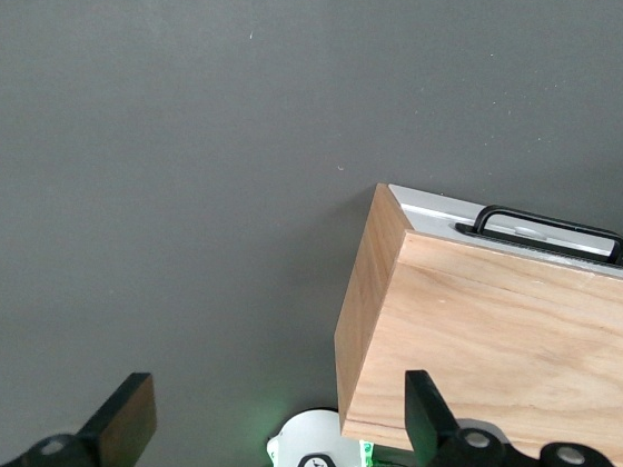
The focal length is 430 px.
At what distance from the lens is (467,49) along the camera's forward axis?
0.543 metres

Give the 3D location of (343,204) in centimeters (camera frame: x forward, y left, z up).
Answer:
(61.1, -4.5, 4.1)

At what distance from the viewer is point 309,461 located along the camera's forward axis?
2.160ft

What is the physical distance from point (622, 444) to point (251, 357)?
0.498 m

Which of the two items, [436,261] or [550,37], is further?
[550,37]

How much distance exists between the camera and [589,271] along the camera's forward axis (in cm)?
42.0

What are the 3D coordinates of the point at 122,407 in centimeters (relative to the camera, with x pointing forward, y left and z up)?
(12.5, 5.6, -5.1)

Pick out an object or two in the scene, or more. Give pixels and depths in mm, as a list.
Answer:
- cabinet (505,345): 445 mm

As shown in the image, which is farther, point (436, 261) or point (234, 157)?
point (234, 157)

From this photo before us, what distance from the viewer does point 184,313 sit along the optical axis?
67.1 cm

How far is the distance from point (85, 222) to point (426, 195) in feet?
1.600

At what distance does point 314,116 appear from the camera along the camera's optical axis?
1.876 ft

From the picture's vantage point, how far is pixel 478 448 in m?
0.101

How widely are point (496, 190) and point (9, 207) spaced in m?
0.697

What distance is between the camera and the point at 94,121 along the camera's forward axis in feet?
1.891

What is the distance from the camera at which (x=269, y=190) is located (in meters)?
0.606

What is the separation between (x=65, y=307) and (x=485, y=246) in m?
0.620
